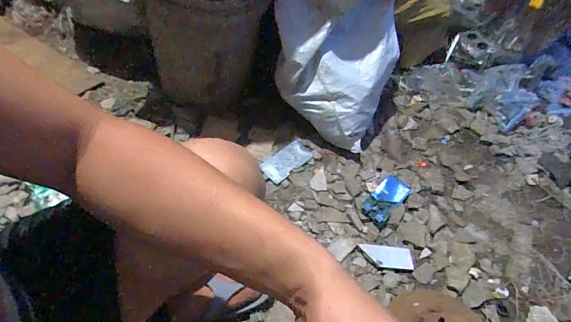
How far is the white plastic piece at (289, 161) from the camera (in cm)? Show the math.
Opposite edges: (264, 178), (304, 146)
Physical size ≈ 14.0 cm
Size in pixels = √((304 − 264)² + (178 − 146)²) = 51 px
Focal length ≈ 340 px
Depth = focal length × physical size ÷ size in pixels = 340 × 14.0 ÷ 51 = 93.3 cm
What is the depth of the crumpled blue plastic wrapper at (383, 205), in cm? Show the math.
Opposite edges: (401, 180), (370, 219)
Physical size ≈ 12.7 cm
Size in pixels = √((401 − 370)² + (219 − 180)²) = 50 px
Depth = focal length × physical size ÷ size in pixels = 340 × 12.7 ÷ 50 = 86.4 cm
